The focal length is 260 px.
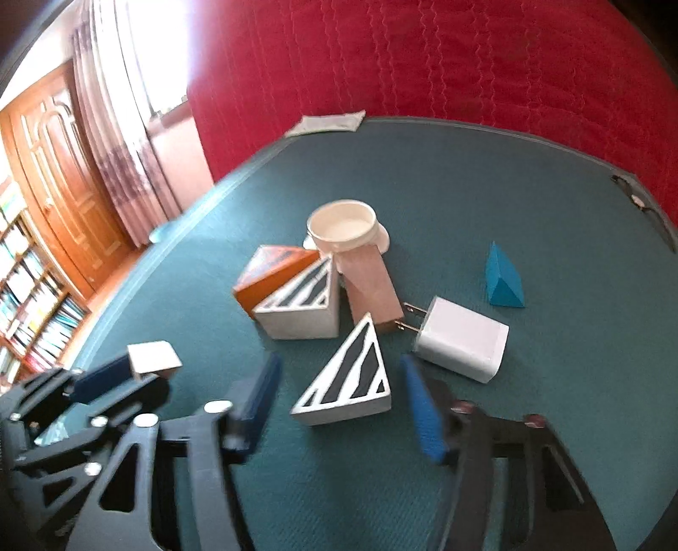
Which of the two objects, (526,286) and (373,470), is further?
(526,286)

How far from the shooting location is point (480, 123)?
14.94 inches

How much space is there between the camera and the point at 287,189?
0.936ft

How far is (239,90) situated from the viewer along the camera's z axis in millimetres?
512

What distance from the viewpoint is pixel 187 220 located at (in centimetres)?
29.3

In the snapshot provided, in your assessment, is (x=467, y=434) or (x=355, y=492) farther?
(x=355, y=492)

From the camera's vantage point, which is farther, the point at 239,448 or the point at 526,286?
the point at 526,286

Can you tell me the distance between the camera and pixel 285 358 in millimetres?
146

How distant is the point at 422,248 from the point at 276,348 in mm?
124

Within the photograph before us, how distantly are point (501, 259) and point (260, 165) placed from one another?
362mm

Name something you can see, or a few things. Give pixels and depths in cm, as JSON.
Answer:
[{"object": "white striped wedge", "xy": [348, 382], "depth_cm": 10.1}, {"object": "orange wedge", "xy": [271, 271], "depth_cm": 15.1}, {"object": "blue wedge", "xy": [502, 280], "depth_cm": 12.6}, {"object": "brown block", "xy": [371, 288], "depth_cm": 14.9}, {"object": "white plug adapter", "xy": [462, 343], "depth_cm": 11.0}, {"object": "white round cup", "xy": [343, 227], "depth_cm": 18.5}]

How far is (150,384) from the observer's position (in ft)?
0.34

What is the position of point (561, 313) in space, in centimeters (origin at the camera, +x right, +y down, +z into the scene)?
(14.7, 1.7, 12.7)

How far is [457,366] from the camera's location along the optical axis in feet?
0.37

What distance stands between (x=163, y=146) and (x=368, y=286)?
1.89 m

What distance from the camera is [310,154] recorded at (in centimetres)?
35.2

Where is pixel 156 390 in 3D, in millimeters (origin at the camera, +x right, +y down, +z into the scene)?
(-96, 53, 105)

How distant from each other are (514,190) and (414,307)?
19.6 centimetres
